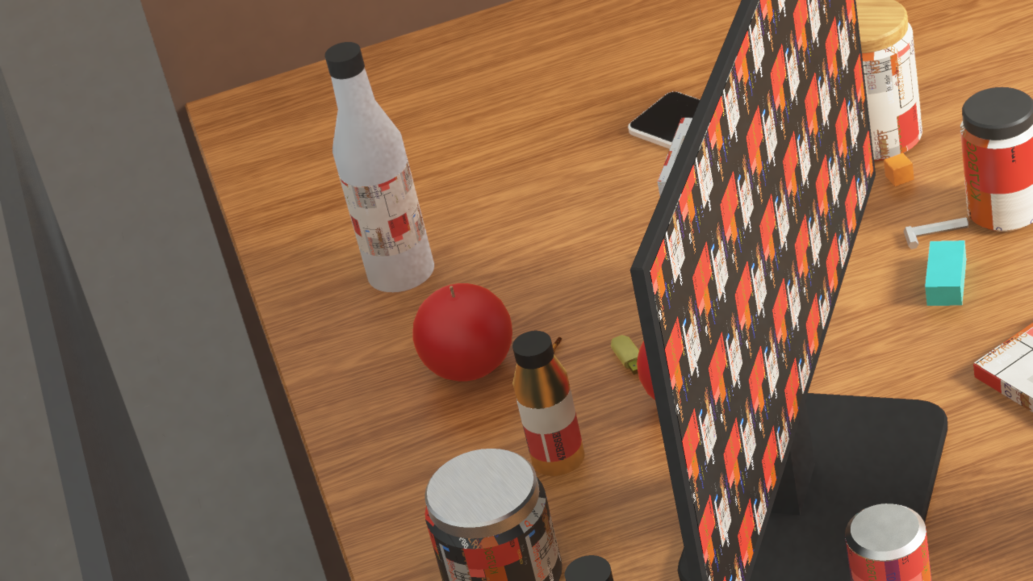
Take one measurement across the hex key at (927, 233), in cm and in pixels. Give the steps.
Real span ≈ 5.5 cm
Endpoints: (905, 238), (968, 226)
Span in the image = √((968 - 905)² + (238 - 226)²) = 64 px
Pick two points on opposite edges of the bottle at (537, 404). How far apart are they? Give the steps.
Real span ≈ 4.1 cm
Endpoints: (519, 409), (571, 397)
Span in the image = √((571 - 519)² + (409 - 397)²) = 53 px
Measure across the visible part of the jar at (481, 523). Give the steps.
Real span ≈ 8.9 cm
Endpoints: (430, 536), (549, 507)
Span in the image = √((549 - 430)² + (536 - 507)²) = 122 px
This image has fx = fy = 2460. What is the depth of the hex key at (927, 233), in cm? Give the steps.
Depth = focal length × real span / span in the image = 2460 × 5.5 / 64 = 211.4 cm
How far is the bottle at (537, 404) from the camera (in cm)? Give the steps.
Depth = focal length × real span / span in the image = 2460 × 4.1 / 53 = 190.3 cm
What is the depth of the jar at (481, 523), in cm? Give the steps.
Depth = focal length × real span / span in the image = 2460 × 8.9 / 122 = 179.5 cm
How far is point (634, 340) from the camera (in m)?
2.035
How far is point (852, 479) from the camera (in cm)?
184.4
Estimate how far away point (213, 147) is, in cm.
238.2
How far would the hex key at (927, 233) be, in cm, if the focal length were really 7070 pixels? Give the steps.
Depth = focal length × real span / span in the image = 7070 × 5.5 / 64 = 607.6 cm
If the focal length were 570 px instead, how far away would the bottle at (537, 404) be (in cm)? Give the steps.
Depth = focal length × real span / span in the image = 570 × 4.1 / 53 = 44.1 cm
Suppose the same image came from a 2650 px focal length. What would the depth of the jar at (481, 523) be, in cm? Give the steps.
Depth = focal length × real span / span in the image = 2650 × 8.9 / 122 = 193.3 cm
